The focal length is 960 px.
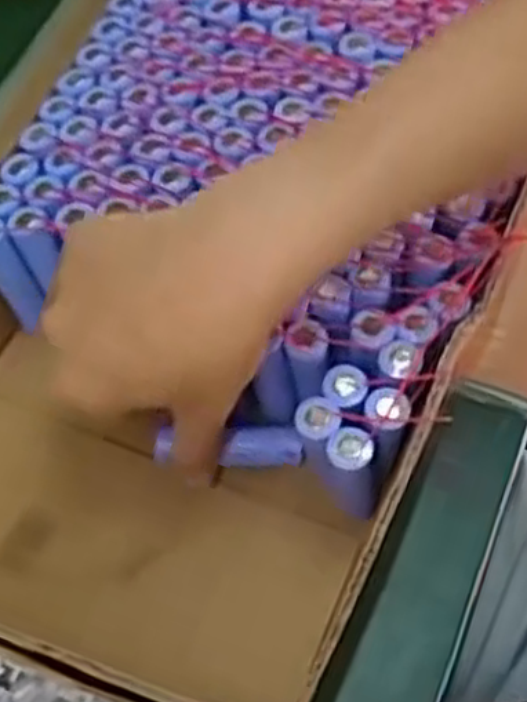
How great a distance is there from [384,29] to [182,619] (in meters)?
0.294

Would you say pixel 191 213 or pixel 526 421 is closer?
pixel 191 213

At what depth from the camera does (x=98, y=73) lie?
47.4cm

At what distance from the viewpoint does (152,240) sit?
34.6 centimetres

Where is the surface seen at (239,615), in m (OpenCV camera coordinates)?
(-0.011, 0.115, 0.407)

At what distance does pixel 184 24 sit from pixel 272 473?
22.4 centimetres

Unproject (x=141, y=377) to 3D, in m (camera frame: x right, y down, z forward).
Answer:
(-0.045, 0.010, 0.357)

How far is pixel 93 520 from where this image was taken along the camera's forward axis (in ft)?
1.395

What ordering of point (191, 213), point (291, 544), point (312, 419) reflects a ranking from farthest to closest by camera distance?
1. point (291, 544)
2. point (312, 419)
3. point (191, 213)

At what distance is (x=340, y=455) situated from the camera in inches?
14.64

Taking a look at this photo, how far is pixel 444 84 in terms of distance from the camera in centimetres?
33.1

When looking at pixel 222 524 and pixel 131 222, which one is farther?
pixel 222 524

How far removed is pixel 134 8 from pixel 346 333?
0.211 meters

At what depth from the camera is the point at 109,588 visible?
411mm

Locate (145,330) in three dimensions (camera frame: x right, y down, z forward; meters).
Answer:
(-0.043, -0.007, 0.351)

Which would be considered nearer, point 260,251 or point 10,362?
point 260,251

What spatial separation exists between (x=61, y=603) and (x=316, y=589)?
0.110 metres

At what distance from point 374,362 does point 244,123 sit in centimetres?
13.6

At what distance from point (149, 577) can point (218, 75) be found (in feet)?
0.778

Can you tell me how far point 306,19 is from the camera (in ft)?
1.575

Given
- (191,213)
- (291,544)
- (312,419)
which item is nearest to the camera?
(191,213)

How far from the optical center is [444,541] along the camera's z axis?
1.410 ft

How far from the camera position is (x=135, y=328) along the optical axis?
0.351 meters
